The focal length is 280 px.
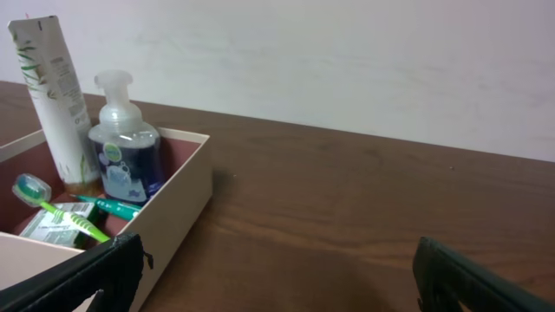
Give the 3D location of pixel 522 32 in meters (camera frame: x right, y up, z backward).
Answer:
(0.402, 0.199, -0.453)

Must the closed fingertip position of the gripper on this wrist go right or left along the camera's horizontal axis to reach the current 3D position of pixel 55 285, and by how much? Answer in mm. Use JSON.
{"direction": "left", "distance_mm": 49}

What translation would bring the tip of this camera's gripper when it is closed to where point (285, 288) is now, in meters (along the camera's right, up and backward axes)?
(0.011, -0.096, -0.179)

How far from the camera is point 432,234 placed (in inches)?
13.99

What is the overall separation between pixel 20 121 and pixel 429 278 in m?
0.700

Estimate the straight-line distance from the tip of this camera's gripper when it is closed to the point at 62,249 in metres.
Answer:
0.158

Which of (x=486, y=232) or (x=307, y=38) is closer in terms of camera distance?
(x=486, y=232)

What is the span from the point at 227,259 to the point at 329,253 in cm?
11.4

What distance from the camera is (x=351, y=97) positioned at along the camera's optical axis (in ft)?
1.843

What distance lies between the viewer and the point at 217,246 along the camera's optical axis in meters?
0.312

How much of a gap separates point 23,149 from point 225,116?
369 mm

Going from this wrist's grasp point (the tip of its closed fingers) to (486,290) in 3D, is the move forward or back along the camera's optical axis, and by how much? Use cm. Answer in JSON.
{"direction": "back", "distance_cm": 3.3}

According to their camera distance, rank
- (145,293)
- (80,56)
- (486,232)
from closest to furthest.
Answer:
(145,293), (486,232), (80,56)

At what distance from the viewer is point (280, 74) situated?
56.7cm

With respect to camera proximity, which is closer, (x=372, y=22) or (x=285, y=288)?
(x=285, y=288)

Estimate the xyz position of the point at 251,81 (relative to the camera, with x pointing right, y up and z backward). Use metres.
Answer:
(-0.050, 0.152, -0.588)

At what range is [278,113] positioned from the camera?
0.611 metres

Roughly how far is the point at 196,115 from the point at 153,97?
0.422 feet

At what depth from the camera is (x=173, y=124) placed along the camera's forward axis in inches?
22.55

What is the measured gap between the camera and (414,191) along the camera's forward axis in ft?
1.417

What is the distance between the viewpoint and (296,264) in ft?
0.983

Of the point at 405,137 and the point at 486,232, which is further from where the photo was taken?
the point at 405,137

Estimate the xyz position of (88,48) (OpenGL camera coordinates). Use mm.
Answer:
(-422, 239, -629)

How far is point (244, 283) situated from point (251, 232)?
0.068 m

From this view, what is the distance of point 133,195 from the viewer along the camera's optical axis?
32.1 cm

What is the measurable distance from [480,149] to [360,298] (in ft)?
1.541

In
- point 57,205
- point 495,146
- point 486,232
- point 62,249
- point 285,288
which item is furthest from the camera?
point 495,146
